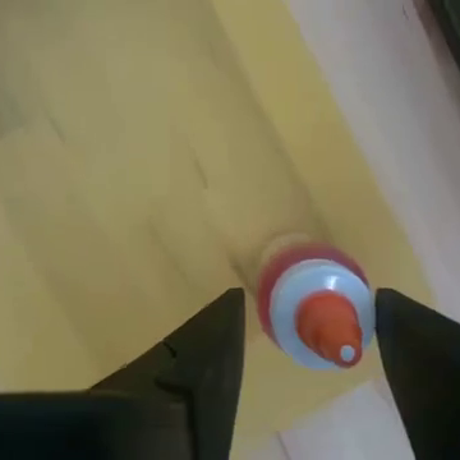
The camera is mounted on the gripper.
Question: how far r the fingers from the orange-tipped bottle at (316, 313)
[centimetres] Tell me briefly.
Answer: approx 0.6 centimeters

